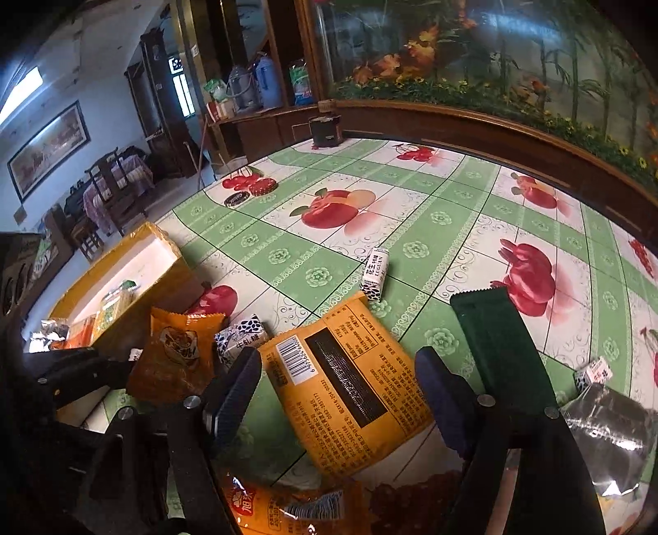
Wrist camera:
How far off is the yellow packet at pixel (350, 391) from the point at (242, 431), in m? 0.070
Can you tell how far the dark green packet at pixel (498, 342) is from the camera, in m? 0.130
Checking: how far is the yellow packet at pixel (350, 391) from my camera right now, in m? 0.115
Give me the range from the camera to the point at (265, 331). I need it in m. 0.158
